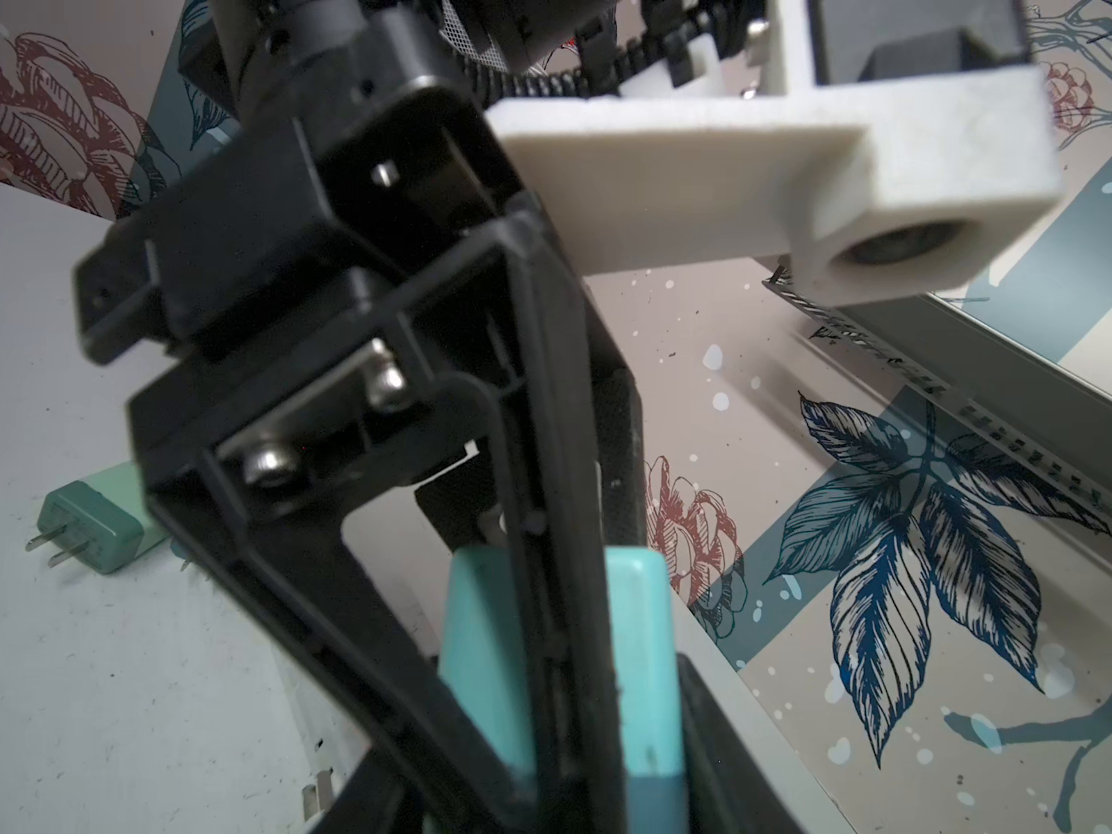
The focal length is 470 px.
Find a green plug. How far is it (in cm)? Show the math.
Position in the image: (93, 519)
Edge pixels: (70, 483), (110, 573)
Size in pixels = √((110 − 70)² + (573 − 483)²) = 98 px
True size ≈ 4.5 cm
Depth = focal length × true size ÷ size in pixels = 470 × 4.5 ÷ 98 = 21.6 cm
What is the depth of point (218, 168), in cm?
6.1
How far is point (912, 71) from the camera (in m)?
0.069
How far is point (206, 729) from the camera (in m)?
0.214
